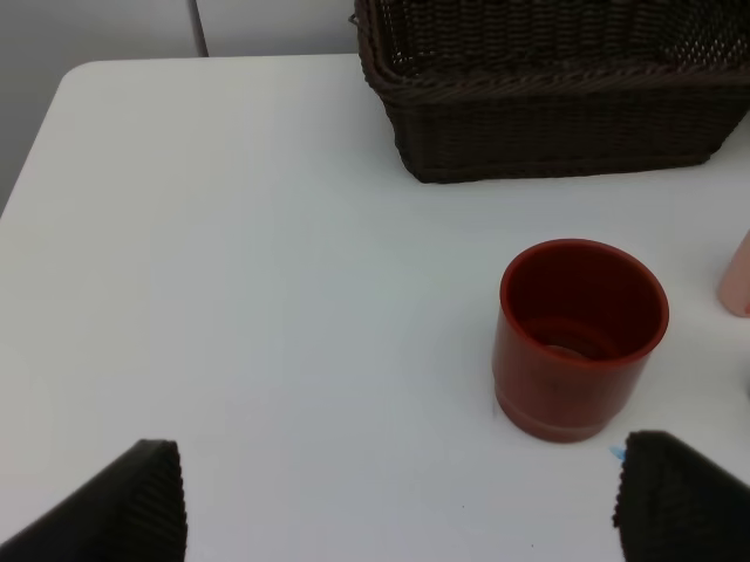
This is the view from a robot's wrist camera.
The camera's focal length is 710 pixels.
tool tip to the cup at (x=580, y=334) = 340 mm.
